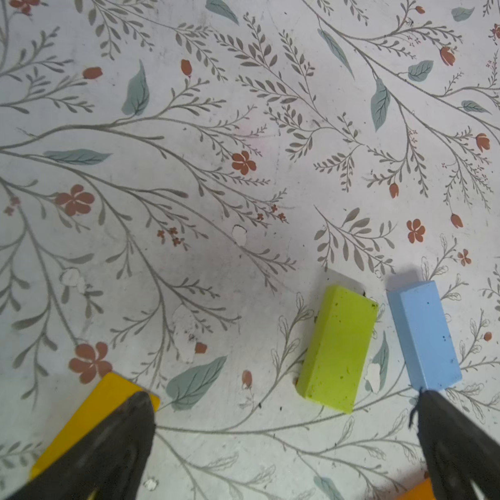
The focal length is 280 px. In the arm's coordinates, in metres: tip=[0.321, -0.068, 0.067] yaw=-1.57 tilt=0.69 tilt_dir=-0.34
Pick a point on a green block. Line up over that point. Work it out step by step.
Green block: pixel (338, 346)
Going straight down, the gripper lands at: (254, 366)
Error right in the picture ≈ 0.045 m
Error up in the picture ≈ 0.010 m
Picture right, in the arm's axes = (cos(yaw), sin(yaw)) = (cos(-1.57), sin(-1.57)) = (0.001, -1.000)
Picture up, in the arm's axes = (-sin(yaw), cos(yaw)) = (1.000, 0.001)
Move = error right × picture right + error up × picture up = 0.045 × (0.001, -1.000) + 0.010 × (1.000, 0.001) = (0.010, -0.045) m
Goal = tip + move = (0.321, -0.068) + (0.010, -0.045) = (0.331, -0.113) m
Length of the move = √(0.010² + (-0.045)²) = 0.046 m
Lined up before the move (within 0.02 m)? 0.046 ≥ 0.02, so no
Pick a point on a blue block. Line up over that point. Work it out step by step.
Blue block: pixel (425, 336)
Going straight down, the gripper lands at: (254, 366)
Error right in the picture ≈ 0.105 m
Error up in the picture ≈ 0.013 m
Picture right, in the arm's axes = (cos(yaw), sin(yaw)) = (cos(-1.57), sin(-1.57)) = (0.001, -1.000)
Picture up, in the arm's axes = (-sin(yaw), cos(yaw)) = (1.000, 0.001)
Move = error right × picture right + error up × picture up = 0.105 × (0.001, -1.000) + 0.013 × (1.000, 0.001) = (0.013, -0.105) m
Goal = tip + move = (0.321, -0.068) + (0.013, -0.105) = (0.334, -0.173) m
Length of the move = √(0.013² + (-0.105)²) = 0.106 m
Lined up before the move (within 0.02 m)? 0.106 ≥ 0.02, so no
